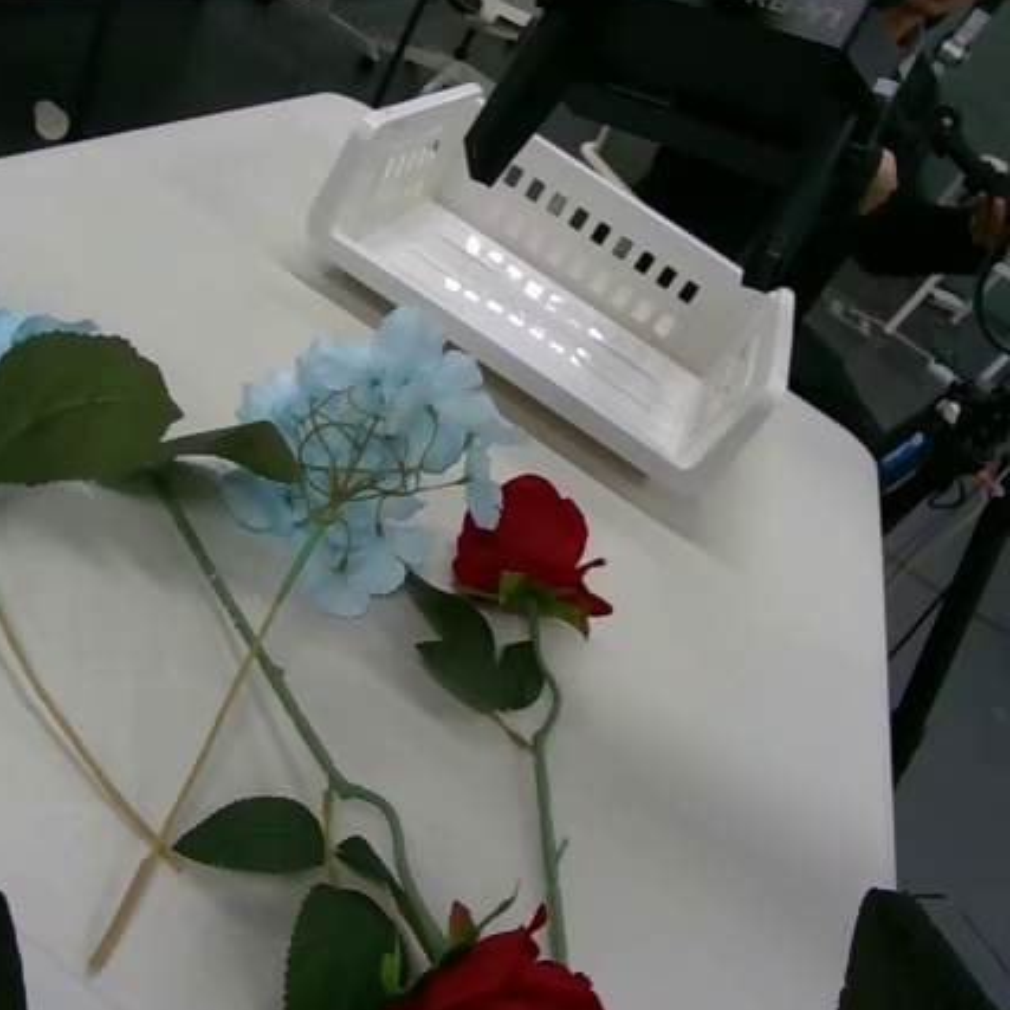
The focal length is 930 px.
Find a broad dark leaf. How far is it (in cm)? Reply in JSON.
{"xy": [277, 836], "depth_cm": 35.2}
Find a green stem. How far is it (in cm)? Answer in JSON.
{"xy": [424, 926], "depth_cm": 35.9}
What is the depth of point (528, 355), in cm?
76.9
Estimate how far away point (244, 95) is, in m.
2.84
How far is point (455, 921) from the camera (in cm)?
33.7
